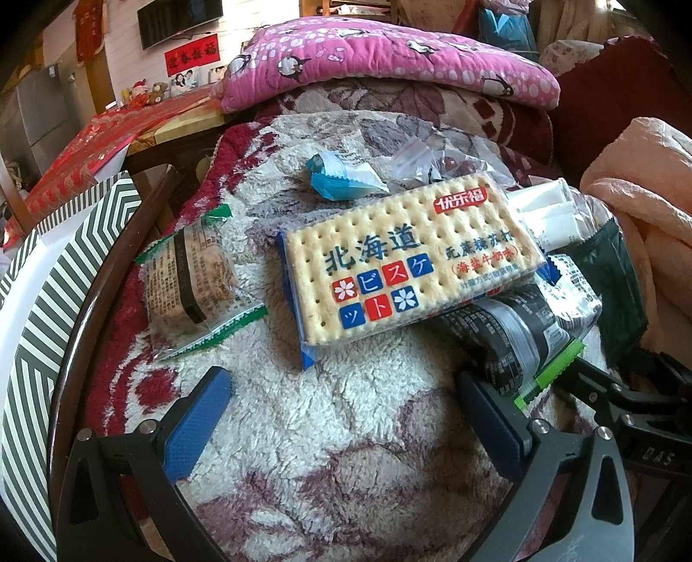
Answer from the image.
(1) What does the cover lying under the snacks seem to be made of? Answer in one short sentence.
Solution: It seems to be made of soft, fluffy fabric.
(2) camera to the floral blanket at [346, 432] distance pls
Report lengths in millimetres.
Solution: The range from the camera to the floral blanket at [346, 432] is 90 millimetres.
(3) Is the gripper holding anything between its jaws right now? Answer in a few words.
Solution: No, nothing is held.
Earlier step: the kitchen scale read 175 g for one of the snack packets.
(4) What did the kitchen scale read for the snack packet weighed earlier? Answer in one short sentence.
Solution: The scale read 175 g.
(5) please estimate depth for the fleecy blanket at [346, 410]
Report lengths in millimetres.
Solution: The distance between the lens and the fleecy blanket at [346, 410] is 95 millimetres.
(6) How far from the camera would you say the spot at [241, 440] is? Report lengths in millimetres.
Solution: The spot at [241, 440] is at a depth of 87 millimetres.
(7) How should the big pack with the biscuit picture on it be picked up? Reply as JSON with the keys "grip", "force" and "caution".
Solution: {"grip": "hold it by its two long sides", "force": "gentle", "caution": "squeezing or dropping it could break the biscuits inside"}
